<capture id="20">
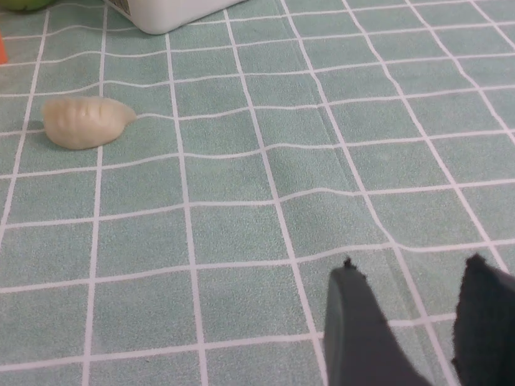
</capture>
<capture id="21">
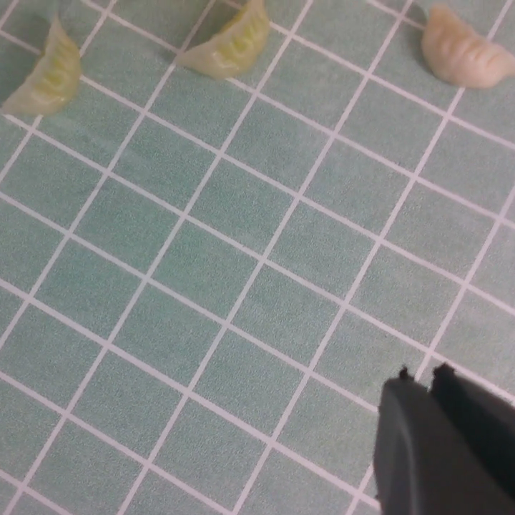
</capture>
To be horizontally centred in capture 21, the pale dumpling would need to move left.
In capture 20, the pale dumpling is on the left.
